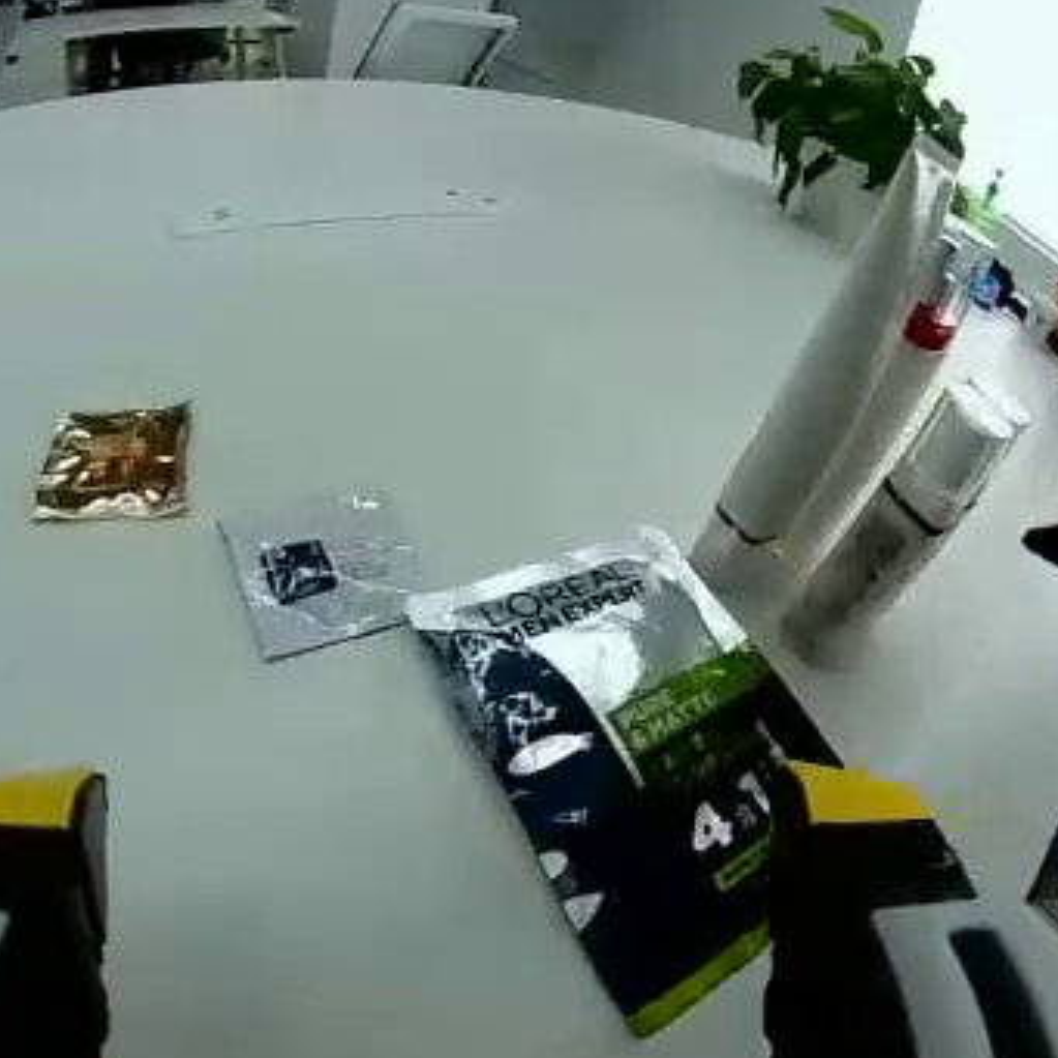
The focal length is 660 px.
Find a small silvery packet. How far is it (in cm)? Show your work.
Position in the image: (330, 560)
Edge pixels: (243, 592), (410, 544)
Size in the image = √((410 - 243)² + (592 - 544)²) = 174 px
Real size ≈ 6.4 cm
Depth = focal length × real size / size in the image = 660 × 6.4 / 174 = 24.3 cm
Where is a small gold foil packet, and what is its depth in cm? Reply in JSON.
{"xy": [116, 466], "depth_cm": 24.5}
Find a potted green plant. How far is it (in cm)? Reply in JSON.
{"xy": [839, 119], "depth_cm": 63.8}
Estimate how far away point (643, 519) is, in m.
0.27
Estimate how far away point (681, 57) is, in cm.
226.0
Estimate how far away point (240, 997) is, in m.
0.12
